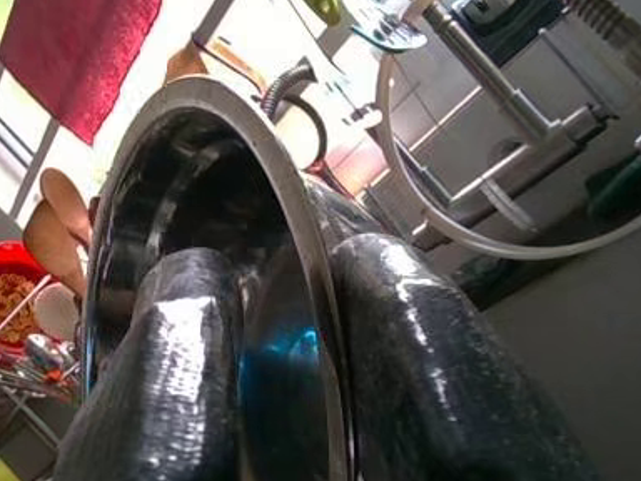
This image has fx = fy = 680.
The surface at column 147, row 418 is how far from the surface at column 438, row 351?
2.8 centimeters
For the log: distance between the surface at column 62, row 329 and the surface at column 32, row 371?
6.4 centimeters
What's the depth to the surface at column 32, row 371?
70.0 centimeters
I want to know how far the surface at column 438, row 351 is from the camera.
6.5 centimeters
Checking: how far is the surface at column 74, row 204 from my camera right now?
77.0 centimeters
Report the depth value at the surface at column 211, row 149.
15.5 centimeters
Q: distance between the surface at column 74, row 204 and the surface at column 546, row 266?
52.8 centimeters
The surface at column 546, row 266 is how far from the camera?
51.1 centimeters
